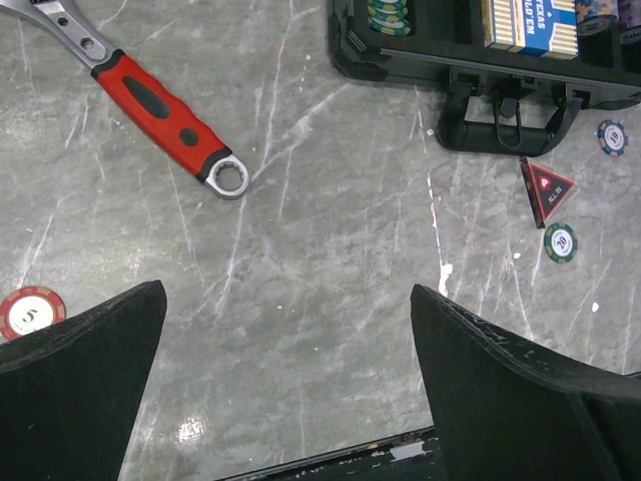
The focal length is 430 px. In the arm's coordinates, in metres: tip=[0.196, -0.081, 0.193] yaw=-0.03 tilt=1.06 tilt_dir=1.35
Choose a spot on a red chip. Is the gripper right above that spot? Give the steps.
Red chip: at (31, 312)
Going straight down, the gripper lands at: (219, 299)
Error right in the picture ≈ -0.124 m
Error up in the picture ≈ -0.010 m
Picture right, in the arm's axes = (cos(yaw), sin(yaw)) = (cos(-0.03), sin(-0.03)) = (1.000, -0.030)
Picture up, in the arm's axes = (-sin(yaw), cos(yaw)) = (0.030, 1.000)
Move = error right · picture right + error up · picture up = -0.124 · (1.000, -0.030) + (-0.010) · (0.030, 1.000) = (-0.124, -0.006) m
Goal = tip + move = (0.196, -0.081) + (-0.124, -0.006) = (0.072, -0.087) m
Distance to move = √((-0.124)² + (-0.006)²) = 0.124 m
Lined up (within 0.02 m)? 0.124 ≥ 0.02, so no
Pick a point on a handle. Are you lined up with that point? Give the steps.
Handle: at (499, 130)
Going straight down, the gripper lands at: (219, 299)
Error right in the picture ≈ 0.236 m
Error up in the picture ≈ 0.150 m
Picture right, in the arm's axes = (cos(yaw), sin(yaw)) = (cos(-0.03), sin(-0.03)) = (1.000, -0.030)
Picture up, in the arm's axes = (-sin(yaw), cos(yaw)) = (0.030, 1.000)
Move = error right · picture right + error up · picture up = 0.236 · (1.000, -0.030) + 0.150 · (0.030, 1.000) = (0.240, 0.143) m
Goal = tip + move = (0.196, -0.081) + (0.240, 0.143) = (0.436, 0.062) m
Distance to move = √(0.240² + 0.143²) = 0.279 m
Lined up (within 0.02 m)? 0.279 ≥ 0.02, so no
